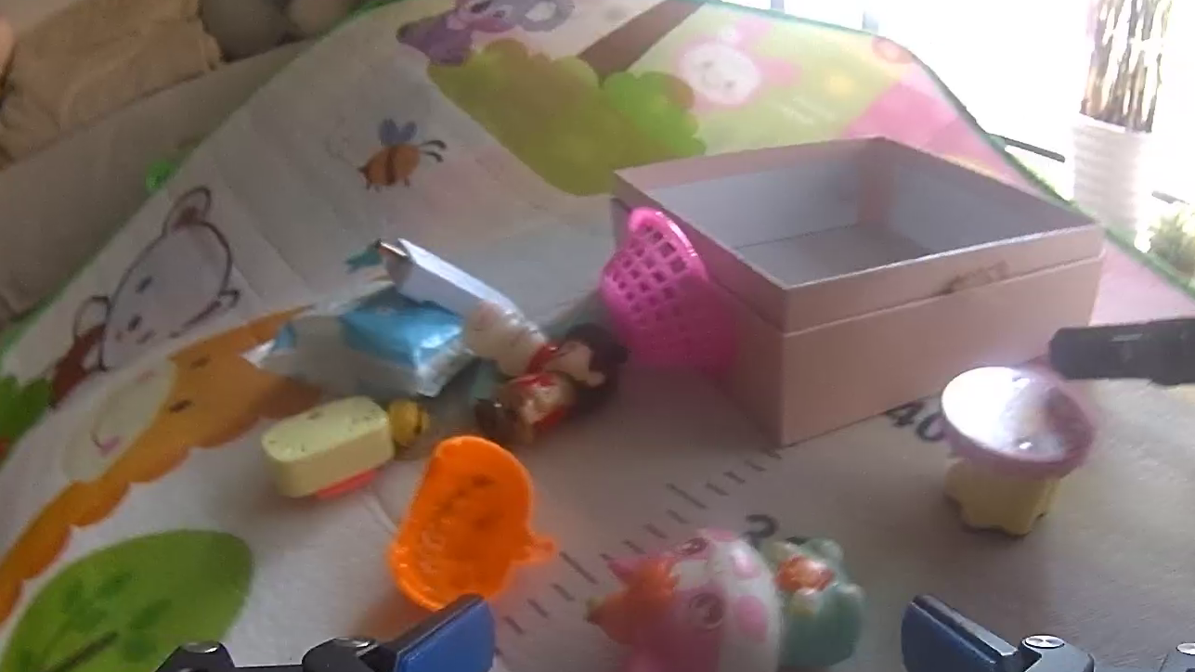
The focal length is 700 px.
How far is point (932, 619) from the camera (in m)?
0.127
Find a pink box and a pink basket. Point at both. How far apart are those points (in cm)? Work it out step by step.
Pink box: at (876, 271), depth ~ 25.3 cm
Pink basket: at (664, 304), depth ~ 27.5 cm
Offset across the image ~ 8.1 cm
Depth offset = 27.5 - 25.3 = 2.2 cm
Straight-line distance = sqrt(offset across the image**2 + depth offset**2) = sqrt(8.1**2 + 2.2**2) = 8.4 cm
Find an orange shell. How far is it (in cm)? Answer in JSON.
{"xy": [462, 535], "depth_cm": 22.5}
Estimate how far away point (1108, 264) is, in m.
0.398
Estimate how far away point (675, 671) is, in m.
0.170
